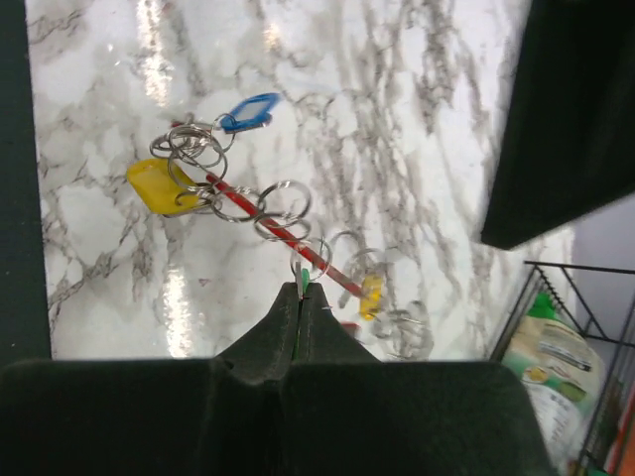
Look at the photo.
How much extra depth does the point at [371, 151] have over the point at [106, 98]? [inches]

Roughly 5.0 inches

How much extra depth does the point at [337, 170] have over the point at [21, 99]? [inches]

Roughly 5.0 inches

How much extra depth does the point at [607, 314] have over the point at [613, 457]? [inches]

Roughly 8.1 inches

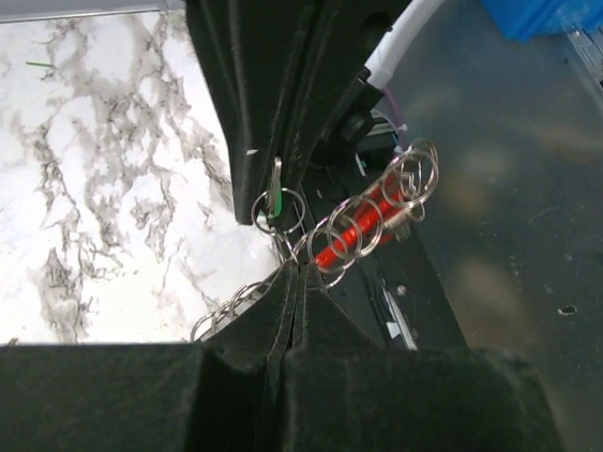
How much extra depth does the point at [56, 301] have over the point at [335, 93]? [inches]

Roughly 10.9 inches

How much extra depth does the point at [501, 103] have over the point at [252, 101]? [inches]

Roughly 17.8 inches

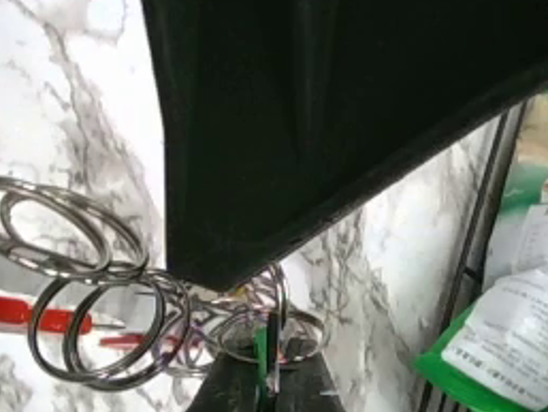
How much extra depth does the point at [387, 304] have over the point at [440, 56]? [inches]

Roughly 16.4 inches

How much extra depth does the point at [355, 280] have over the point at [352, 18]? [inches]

Roughly 15.6 inches

